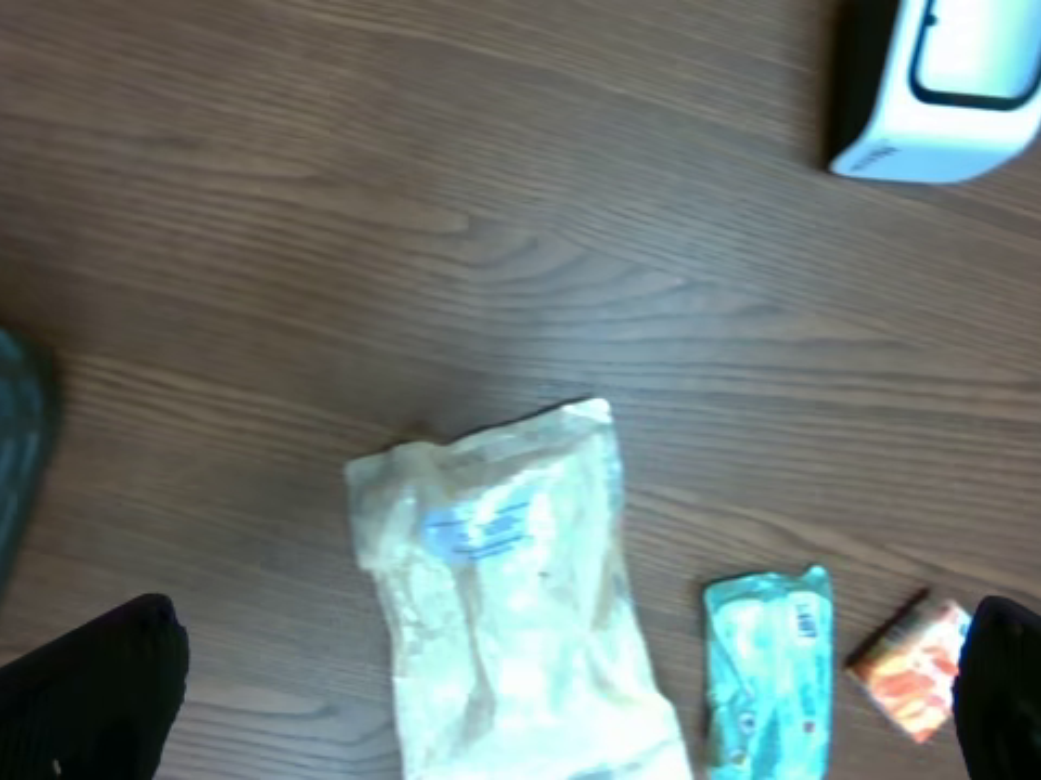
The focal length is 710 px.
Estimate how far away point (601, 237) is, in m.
0.397
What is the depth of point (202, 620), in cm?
38.6
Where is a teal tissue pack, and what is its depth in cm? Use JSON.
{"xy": [766, 607], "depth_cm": 39.9}
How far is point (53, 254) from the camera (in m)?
0.365
